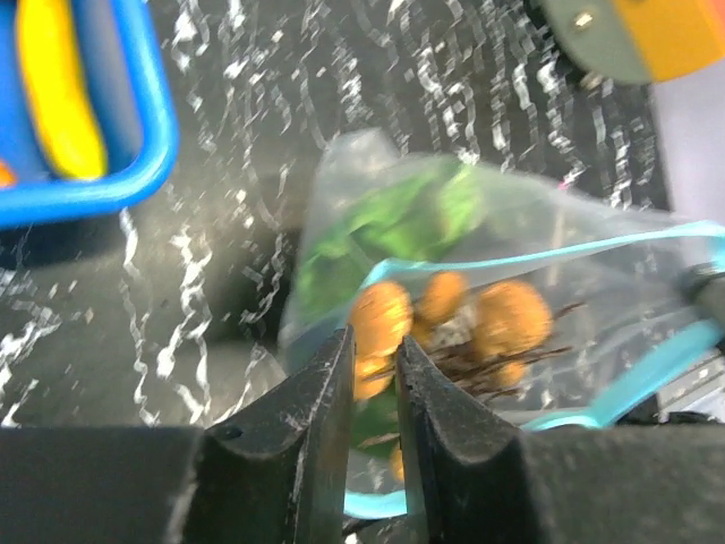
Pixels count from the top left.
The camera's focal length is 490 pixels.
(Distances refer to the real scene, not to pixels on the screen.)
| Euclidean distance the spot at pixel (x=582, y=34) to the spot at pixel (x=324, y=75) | 0.340 m. |
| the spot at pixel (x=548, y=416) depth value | 0.214 m. |
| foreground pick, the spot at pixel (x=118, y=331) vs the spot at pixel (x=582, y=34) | The spot at pixel (x=118, y=331). |
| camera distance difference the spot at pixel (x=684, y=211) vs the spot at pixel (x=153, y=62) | 0.474 m. |
